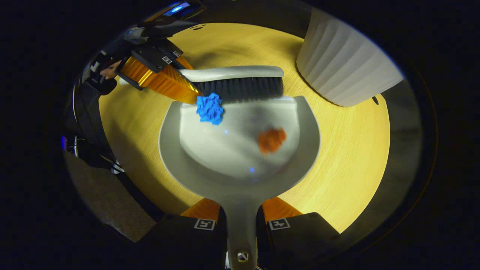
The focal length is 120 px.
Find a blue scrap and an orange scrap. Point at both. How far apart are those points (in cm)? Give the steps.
Blue scrap: pixel (210, 108), depth ≈ 16.0 cm
Orange scrap: pixel (271, 140), depth ≈ 16.5 cm
Difference in the image plane ≈ 10.0 cm
Depth difference = 16.5 - 16.0 = 0.5 cm
Distance = √(difference in the image plane² + depth difference²) = √(10.0² + 0.5²) = 10.0 cm
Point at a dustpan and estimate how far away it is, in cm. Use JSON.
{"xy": [210, 157], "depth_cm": 16.0}
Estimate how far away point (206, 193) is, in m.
0.12
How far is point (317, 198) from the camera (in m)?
0.15
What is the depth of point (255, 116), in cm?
17.2
